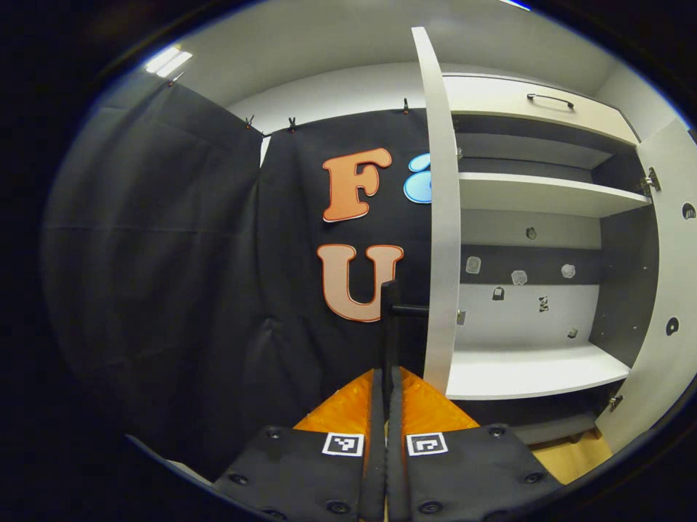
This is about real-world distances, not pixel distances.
Straight-line distance, the point at column 417, row 206 to the point at column 343, row 368: 0.402 m.
Going straight from the point at column 362, row 283 to the point at column 430, row 387 covers 0.311 m.
The real-world distance between the point at column 521, row 220 and the point at column 374, row 247 is approximately 0.241 m.
Between the point at column 343, row 368 and the point at column 417, row 206, the one closer to the camera is the point at column 417, row 206.
